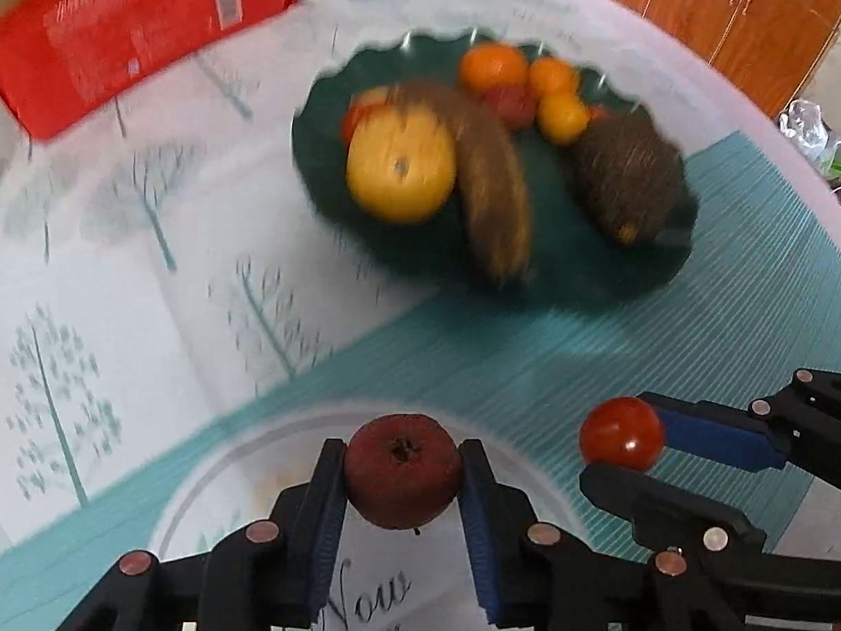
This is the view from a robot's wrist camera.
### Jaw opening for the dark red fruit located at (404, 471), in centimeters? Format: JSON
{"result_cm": 3.1}

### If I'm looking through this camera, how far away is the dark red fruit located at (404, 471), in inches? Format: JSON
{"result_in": 4.1}

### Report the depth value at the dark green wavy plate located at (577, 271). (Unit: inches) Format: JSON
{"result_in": 7.8}

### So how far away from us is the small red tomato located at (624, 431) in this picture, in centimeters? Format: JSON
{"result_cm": 11.2}

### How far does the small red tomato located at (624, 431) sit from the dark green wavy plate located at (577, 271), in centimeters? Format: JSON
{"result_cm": 10.8}

